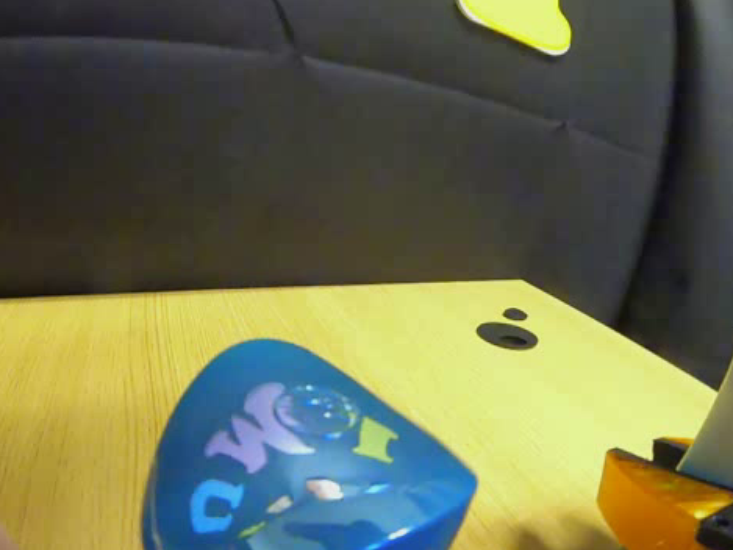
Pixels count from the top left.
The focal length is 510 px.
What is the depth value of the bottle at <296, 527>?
About 2.4 in
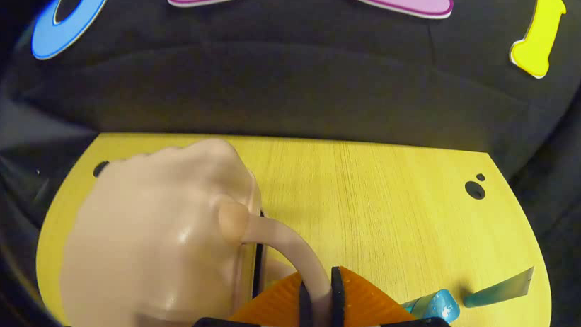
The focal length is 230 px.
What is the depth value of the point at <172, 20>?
About 8.2 in
